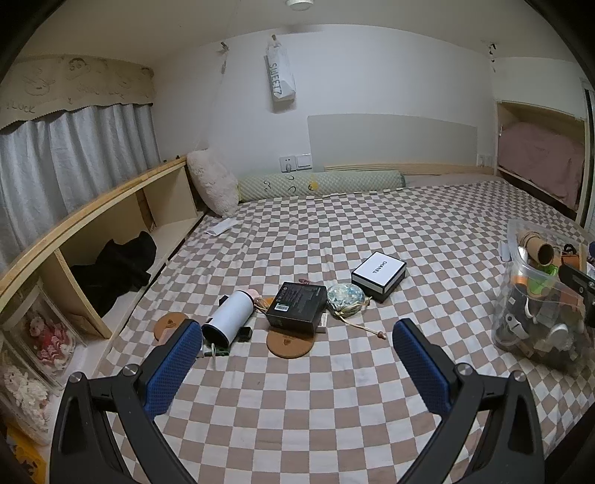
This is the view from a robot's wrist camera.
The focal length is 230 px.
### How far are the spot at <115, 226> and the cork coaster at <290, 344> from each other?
About 80.0 centimeters

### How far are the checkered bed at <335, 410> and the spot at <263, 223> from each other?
About 73.7 centimeters

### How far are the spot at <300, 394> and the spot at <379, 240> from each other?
About 53.7 centimeters

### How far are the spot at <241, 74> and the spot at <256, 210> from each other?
About 75.3 centimeters

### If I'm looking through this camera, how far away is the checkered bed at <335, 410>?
About 30.0 centimeters

